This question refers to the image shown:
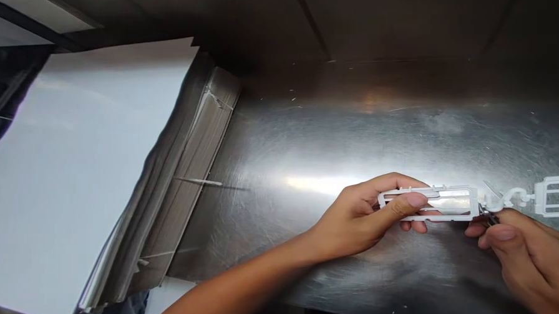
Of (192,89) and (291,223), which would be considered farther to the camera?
(192,89)

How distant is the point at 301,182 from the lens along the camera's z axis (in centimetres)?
32.7

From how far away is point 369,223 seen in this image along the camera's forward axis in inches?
5.91

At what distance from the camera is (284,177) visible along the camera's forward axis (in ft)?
1.14

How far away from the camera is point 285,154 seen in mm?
365

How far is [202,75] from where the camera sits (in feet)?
1.38

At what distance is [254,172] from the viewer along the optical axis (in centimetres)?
38.3

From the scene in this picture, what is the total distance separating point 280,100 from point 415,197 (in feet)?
1.16

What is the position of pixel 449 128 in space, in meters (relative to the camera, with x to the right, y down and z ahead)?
(0.242, -0.064, 0.238)

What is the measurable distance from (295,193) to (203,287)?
0.18 meters

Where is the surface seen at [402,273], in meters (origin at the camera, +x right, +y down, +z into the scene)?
(0.145, 0.198, 0.198)

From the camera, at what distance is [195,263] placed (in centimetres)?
37.5

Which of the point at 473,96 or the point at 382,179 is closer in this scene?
the point at 382,179

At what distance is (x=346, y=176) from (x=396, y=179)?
133 millimetres

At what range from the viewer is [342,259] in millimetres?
245

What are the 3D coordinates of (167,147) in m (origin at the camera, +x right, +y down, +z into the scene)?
(-0.147, -0.013, 0.375)

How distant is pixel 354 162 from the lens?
292mm

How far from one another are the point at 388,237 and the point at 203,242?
306mm

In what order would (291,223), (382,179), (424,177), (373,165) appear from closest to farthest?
(382,179)
(424,177)
(373,165)
(291,223)

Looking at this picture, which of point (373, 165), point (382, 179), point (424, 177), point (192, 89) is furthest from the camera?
point (192, 89)

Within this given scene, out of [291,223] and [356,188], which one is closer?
[356,188]

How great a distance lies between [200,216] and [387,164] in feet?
1.11

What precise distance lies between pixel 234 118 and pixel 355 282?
1.415 feet
